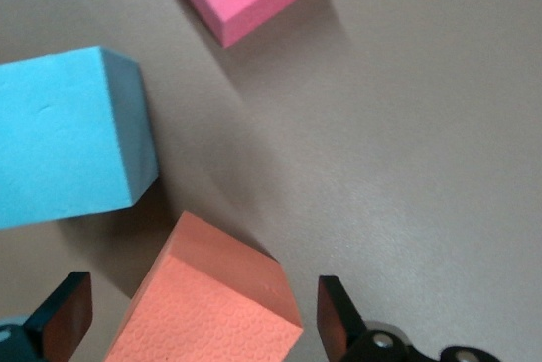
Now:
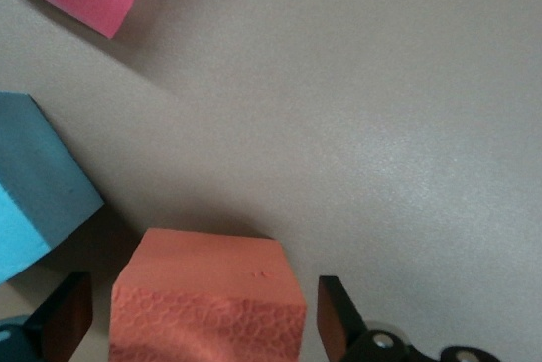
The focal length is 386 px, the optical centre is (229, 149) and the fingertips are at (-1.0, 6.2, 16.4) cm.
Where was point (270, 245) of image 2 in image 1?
[277, 267]
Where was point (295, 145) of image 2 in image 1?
[328, 196]
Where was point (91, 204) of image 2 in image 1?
[153, 174]
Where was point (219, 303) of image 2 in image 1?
[239, 301]
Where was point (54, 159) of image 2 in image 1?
[141, 127]
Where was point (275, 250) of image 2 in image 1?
[280, 273]
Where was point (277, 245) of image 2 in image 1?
[280, 268]
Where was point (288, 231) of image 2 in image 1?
[292, 260]
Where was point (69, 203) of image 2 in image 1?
[144, 169]
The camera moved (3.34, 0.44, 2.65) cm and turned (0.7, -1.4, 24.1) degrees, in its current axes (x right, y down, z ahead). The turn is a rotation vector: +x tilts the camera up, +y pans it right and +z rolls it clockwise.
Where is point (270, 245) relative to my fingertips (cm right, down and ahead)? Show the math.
In image 1: (277, 267)
Lens distortion: small
Corrected for the turn = (277, 267) rotated by (-0.7, 1.4, -24.1) degrees = (332, 240)
Parallax in x = 332 − 270 = 62 px
Pixels from centre = 332 − 229 = 103 px
Depth = (focal length × move right − pixels from centre × move ahead) / parallax = (386 × 3.34 − 103 × 2.65) / 62 = (1289.24 − 272.95) / 62 = 1016.29 / 62 = 16.4 cm
Right of the camera = (x − centre x) × depth / focal length = (270 − 229) × 16.4 / 386 = 1.7 cm
Down from the camera = (y − centre y) × depth / focal length = (245 − 149) × 16.4 / 386 = 4.1 cm
Offset = (right, down, depth) − fingertips = (1.7, 4.1, 16.4) − (-1.0, 6.2, 16.4) = (2.7, -2.1, 0.0) cm
Between the fingers? no
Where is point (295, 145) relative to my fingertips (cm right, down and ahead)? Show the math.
In image 1: (328, 196)
Lens distortion: small
Corrected for the turn = (328, 196) rotated by (-0.7, 1.4, -24.1) degrees = (350, 154)
Parallax in x = 350 − 295 = 55 px
Pixels from centre = 350 − 229 = 121 px
Depth = (focal length × move right − pixels from centre × move ahead) / parallax = (386 × 3.34 − 121 × 2.65) / 55 = (1289.24 − 320.65) / 55 = 968.59 / 55 = 17.6 cm
Right of the camera = (x − centre x) × depth / focal length = (295 − 229) × 17.6 / 386 = 3.0 cm
Down from the camera = (y − centre y) × depth / focal length = (145 − 149) × 17.6 / 386 = -0.2 cm
Offset = (right, down, depth) − fingertips = (3.0, -0.2, 17.6) − (-1.0, 6.2, 16.4) = (4.0, -6.4, 1.2) cm
Between the fingers? no
